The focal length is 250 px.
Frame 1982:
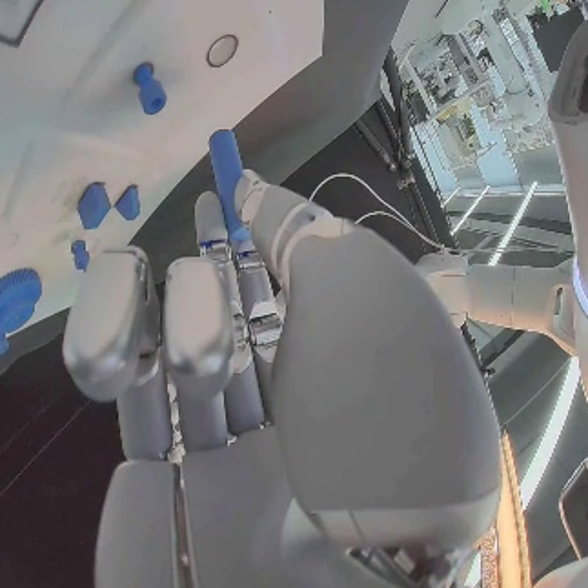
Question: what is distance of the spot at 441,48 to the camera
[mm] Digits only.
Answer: 2197

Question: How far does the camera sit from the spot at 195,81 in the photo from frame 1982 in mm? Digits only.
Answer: 130

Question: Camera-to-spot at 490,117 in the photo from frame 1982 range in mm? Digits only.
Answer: 2134

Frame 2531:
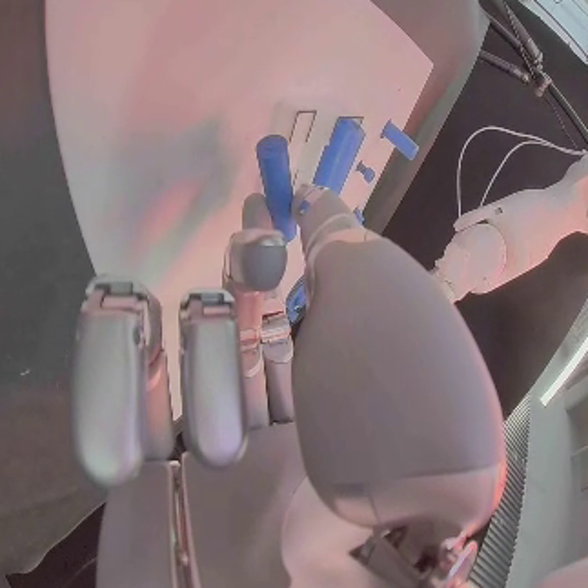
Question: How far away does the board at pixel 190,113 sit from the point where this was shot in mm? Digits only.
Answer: 92

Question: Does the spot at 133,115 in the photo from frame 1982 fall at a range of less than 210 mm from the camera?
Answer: yes

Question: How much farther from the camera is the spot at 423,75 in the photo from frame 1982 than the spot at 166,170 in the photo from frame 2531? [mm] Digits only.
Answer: 2352

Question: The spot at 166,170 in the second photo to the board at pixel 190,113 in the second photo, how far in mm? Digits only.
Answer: 24

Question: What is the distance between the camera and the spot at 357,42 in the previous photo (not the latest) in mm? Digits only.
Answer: 218

